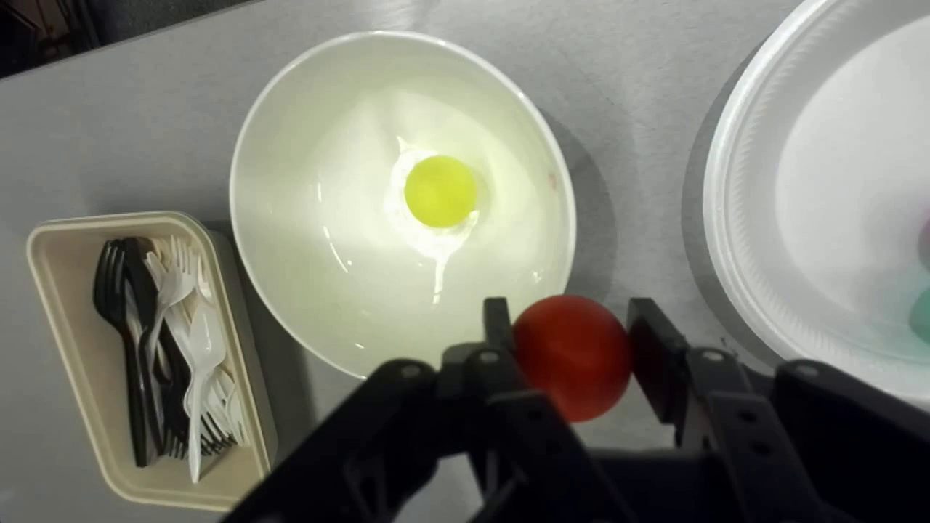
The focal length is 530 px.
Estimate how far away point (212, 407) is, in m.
0.407
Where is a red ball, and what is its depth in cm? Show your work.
Pixel: (575, 364)
Opposite edges: (529, 307), (620, 398)
Size in pixels = √((620 − 529)² + (398 − 307)²) = 129 px
True size ≈ 3.8 cm
Depth = focal length × true size / size in pixels = 530 × 3.8 / 129 = 15.6 cm
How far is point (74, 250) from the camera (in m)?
0.396
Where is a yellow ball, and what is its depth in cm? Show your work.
Pixel: (440, 192)
Opposite edges: (403, 192), (476, 192)
Size in pixels = 476 − 403 = 73 px
True size ≈ 4.0 cm
Depth = focal length × true size / size in pixels = 530 × 4.0 / 73 = 29.0 cm
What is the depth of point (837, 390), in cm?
11.1
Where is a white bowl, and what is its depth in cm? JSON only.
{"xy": [326, 182], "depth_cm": 32.2}
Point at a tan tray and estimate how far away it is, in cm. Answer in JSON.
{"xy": [94, 392], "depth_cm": 40.4}
